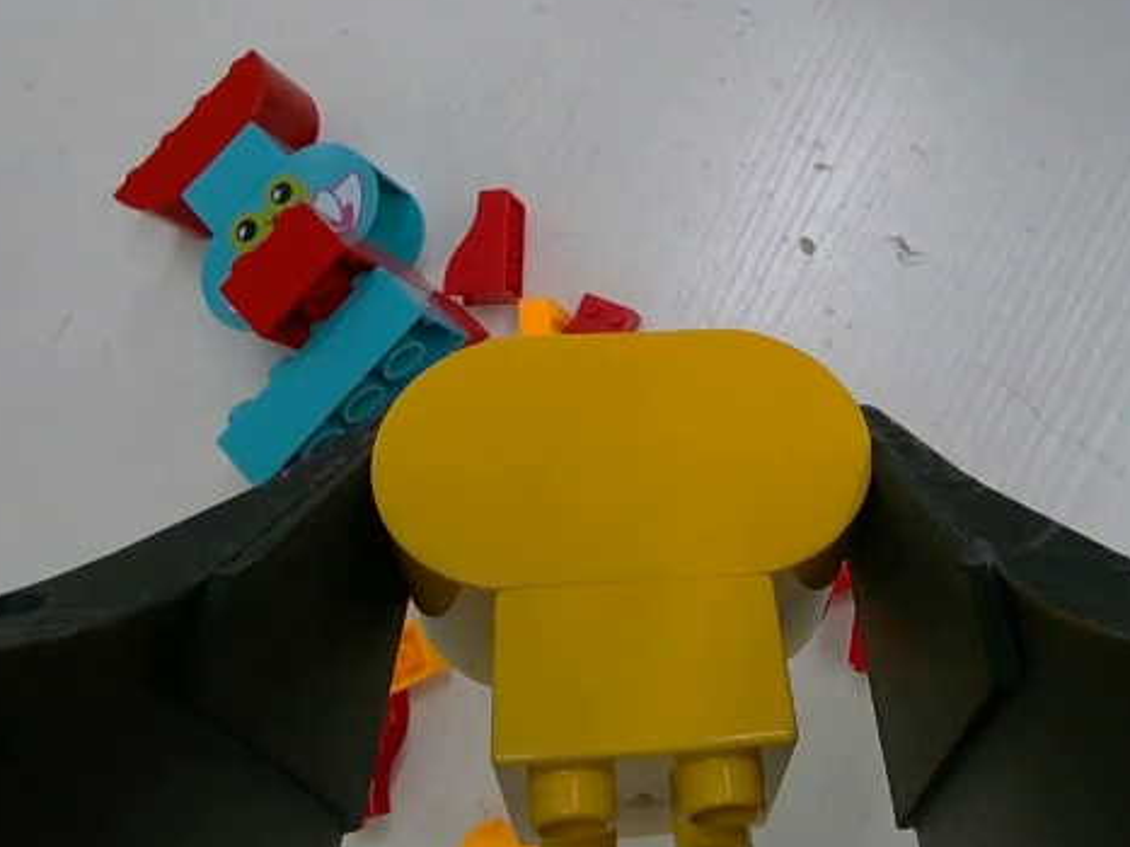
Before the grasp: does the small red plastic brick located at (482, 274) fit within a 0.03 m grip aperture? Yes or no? Yes.
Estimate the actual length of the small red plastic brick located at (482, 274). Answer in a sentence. It's 0.03 m long.
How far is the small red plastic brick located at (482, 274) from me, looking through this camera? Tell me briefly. Looks like 0.28 m.
